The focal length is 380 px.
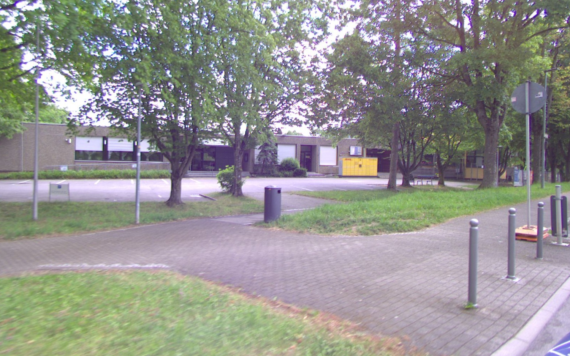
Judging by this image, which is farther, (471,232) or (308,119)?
(308,119)

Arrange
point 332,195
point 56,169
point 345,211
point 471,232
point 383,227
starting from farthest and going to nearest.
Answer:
point 56,169
point 332,195
point 345,211
point 383,227
point 471,232

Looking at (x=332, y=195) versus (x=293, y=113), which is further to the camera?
(x=332, y=195)

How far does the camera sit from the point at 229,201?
55.7 ft

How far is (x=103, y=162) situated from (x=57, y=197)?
15740mm

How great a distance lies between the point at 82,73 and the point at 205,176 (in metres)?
20.0

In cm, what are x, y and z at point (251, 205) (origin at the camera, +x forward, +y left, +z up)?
(1573, 140, -111)

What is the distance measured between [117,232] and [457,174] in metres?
46.0

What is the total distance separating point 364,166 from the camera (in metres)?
40.9

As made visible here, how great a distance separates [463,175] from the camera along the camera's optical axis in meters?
48.1

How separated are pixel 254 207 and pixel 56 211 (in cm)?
716

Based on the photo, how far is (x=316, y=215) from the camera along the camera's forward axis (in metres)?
9.95

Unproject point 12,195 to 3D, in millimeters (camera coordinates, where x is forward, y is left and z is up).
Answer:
(17300, 13086, -833)

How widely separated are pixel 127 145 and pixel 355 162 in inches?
898

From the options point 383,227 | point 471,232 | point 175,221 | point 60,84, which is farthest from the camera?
point 60,84

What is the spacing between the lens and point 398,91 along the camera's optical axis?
75.9 feet

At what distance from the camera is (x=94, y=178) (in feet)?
97.9

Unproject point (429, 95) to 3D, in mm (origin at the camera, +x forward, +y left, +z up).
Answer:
(20661, -7745, 4282)

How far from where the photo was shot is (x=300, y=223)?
962cm

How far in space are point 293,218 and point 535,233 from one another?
5389mm

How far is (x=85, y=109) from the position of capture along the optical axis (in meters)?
12.5

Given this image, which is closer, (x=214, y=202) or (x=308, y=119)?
(x=214, y=202)

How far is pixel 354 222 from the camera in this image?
940cm
